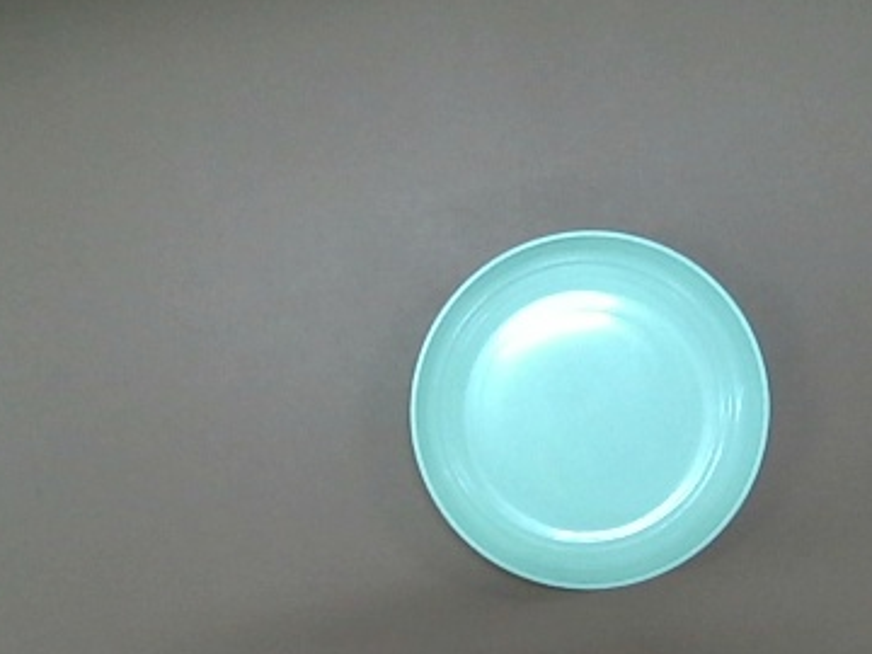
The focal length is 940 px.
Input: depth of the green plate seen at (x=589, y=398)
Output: 53.4 centimetres
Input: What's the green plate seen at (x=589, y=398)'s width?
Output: 19.5 centimetres
